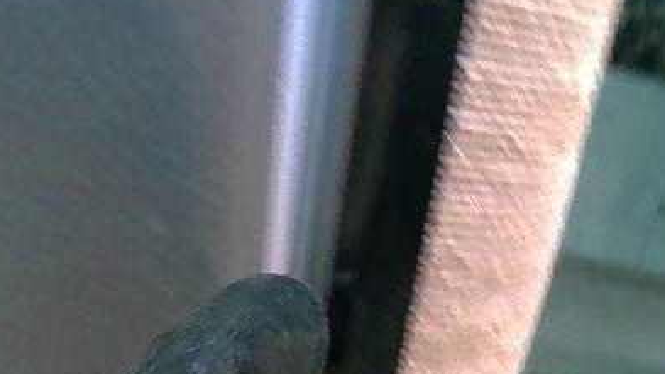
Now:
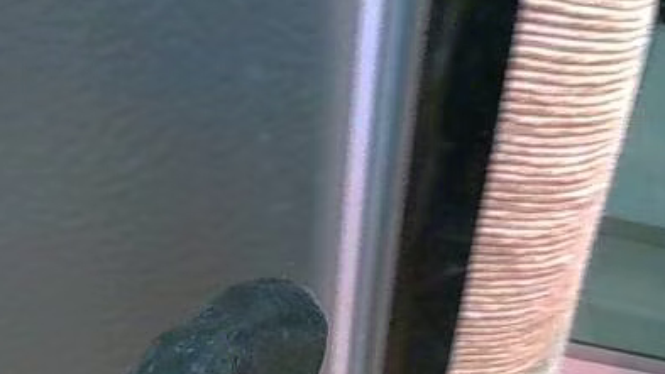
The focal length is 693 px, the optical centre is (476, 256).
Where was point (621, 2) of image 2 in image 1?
moved
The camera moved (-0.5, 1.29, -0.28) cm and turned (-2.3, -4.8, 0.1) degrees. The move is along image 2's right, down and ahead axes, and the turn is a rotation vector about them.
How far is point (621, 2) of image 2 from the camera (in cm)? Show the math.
In image 1: it moved, so can't triangulate
Depth ≈ 9.8 cm
